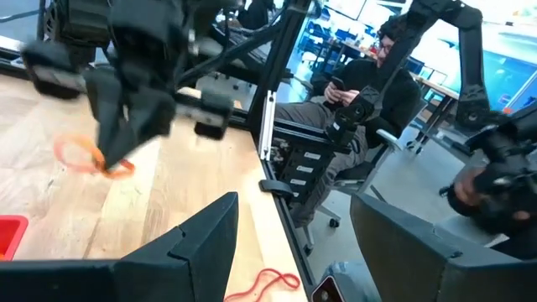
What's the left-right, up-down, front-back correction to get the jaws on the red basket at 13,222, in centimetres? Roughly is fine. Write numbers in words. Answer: left: twenty centimetres, then down: six centimetres, then forward: seven centimetres
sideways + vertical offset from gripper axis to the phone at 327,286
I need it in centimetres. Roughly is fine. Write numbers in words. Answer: right: five centimetres, then down: seventeen centimetres
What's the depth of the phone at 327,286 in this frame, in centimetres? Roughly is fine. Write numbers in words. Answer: twenty-eight centimetres
